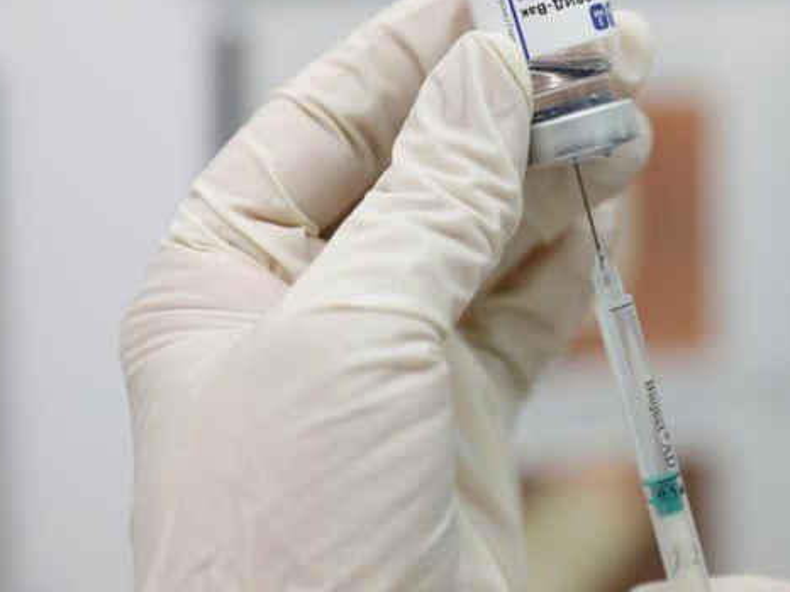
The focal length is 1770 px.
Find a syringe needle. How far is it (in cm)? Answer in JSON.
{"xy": [587, 211], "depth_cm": 23.1}
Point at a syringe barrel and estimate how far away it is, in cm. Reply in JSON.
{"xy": [636, 390], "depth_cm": 22.4}
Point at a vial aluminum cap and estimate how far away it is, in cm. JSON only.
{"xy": [582, 134], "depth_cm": 21.9}
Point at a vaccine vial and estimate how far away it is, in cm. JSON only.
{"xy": [546, 14], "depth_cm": 21.3}
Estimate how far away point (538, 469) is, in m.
0.310
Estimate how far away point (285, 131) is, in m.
0.237
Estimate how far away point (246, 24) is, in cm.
29.4
